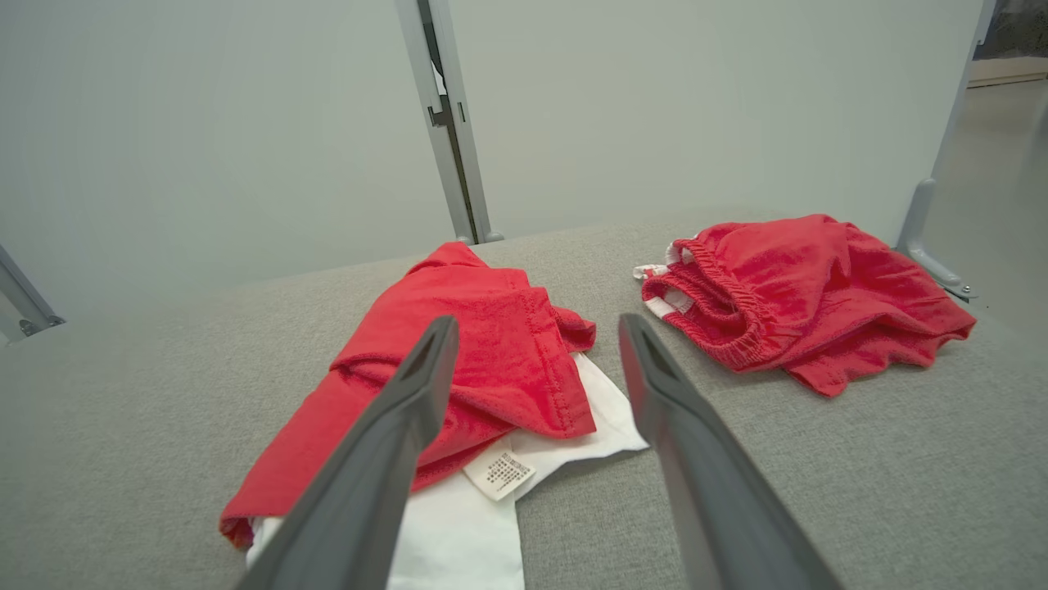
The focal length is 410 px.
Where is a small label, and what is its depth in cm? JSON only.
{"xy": [496, 472], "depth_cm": 21.1}
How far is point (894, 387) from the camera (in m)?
0.234
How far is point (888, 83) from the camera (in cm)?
76.0
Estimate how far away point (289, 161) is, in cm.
77.8
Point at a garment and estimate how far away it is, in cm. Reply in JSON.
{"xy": [791, 293], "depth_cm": 25.5}
